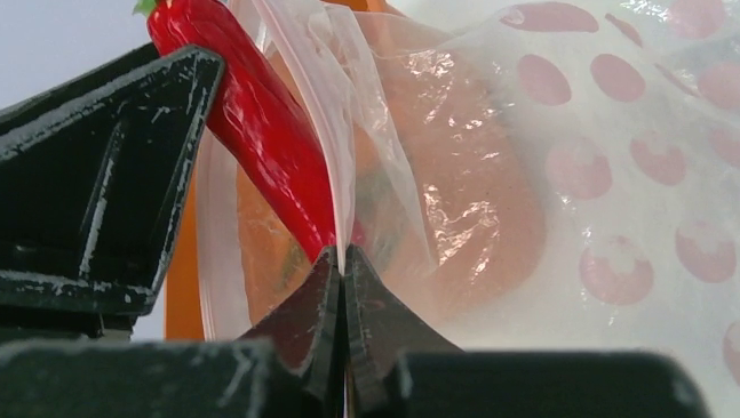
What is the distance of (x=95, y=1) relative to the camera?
77.7 centimetres

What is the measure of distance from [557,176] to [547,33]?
12.3 cm

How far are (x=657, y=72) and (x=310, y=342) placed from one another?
34.6cm

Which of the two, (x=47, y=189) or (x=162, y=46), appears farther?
(x=162, y=46)

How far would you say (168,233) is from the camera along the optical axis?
6.01 inches

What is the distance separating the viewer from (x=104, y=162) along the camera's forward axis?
0.14 meters

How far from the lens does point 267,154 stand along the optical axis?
0.511ft

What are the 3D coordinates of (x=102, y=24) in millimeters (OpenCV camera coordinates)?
(-447, -308, 781)

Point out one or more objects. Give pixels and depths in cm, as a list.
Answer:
- pink zipper (301, 78): 15.9 cm
- zip-top bag (662, 146): 31.7 cm

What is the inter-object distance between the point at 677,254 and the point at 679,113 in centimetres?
9.2

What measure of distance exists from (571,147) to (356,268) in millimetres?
263

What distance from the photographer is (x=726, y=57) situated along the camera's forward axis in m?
0.32

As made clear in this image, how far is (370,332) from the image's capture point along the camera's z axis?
3.26 inches

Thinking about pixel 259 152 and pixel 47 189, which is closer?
pixel 47 189

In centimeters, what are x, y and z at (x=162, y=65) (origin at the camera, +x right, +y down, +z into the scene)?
(-6.3, -4.3, 14.3)

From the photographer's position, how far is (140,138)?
144 millimetres

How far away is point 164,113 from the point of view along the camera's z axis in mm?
146
